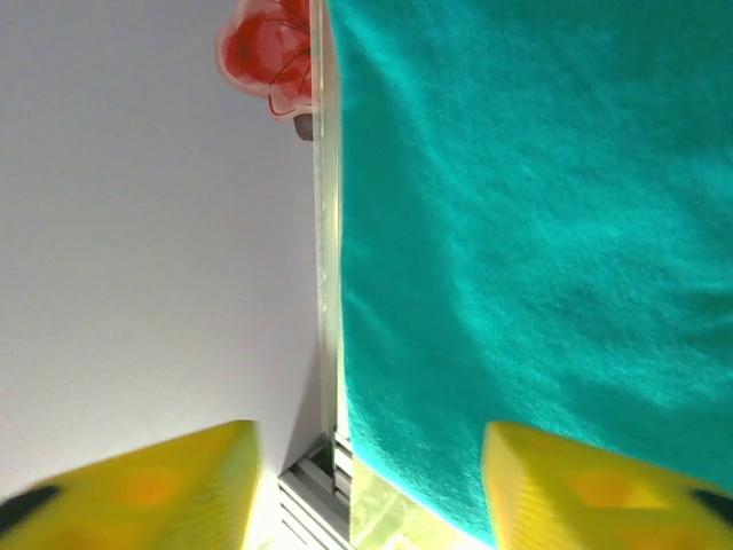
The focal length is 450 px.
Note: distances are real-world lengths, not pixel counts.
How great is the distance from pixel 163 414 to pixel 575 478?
0.737 feet

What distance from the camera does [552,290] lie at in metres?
0.100

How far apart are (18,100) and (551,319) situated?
0.170m

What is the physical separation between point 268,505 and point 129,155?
30.9 centimetres

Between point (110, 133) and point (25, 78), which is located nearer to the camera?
point (25, 78)

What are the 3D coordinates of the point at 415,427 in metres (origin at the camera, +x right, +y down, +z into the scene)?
(0.016, 0.050, 0.146)

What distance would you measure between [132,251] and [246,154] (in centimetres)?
6.7

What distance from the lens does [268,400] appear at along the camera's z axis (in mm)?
303

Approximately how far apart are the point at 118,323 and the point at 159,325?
2.0 centimetres

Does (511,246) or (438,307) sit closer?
(511,246)

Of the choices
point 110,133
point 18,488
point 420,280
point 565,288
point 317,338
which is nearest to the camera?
point 565,288

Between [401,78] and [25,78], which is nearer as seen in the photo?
[401,78]

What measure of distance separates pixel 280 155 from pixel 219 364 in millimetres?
122

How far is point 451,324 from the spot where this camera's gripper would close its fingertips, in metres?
0.040

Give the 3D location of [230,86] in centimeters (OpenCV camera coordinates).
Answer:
(-5.8, -8.0, 19.1)

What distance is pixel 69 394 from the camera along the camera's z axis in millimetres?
194

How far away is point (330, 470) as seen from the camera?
35.7 cm

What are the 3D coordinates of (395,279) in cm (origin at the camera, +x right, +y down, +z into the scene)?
(0.8, 0.1, 12.7)

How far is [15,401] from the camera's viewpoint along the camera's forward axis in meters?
0.178

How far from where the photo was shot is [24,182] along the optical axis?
0.493 feet

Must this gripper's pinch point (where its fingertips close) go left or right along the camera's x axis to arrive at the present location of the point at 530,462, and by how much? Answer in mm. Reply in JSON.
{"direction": "right", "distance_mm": 25}

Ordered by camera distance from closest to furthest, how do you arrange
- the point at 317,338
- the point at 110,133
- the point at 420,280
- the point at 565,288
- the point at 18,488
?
the point at 565,288
the point at 420,280
the point at 110,133
the point at 18,488
the point at 317,338

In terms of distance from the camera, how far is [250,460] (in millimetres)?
86

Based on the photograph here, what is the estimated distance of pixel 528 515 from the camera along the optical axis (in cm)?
7.0

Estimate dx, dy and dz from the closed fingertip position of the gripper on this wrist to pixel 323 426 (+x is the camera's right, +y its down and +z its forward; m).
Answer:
(-0.036, 0.094, 0.269)

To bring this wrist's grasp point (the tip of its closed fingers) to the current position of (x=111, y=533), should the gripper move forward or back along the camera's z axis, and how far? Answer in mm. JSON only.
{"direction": "back", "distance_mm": 37}

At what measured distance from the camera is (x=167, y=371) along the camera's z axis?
0.229m
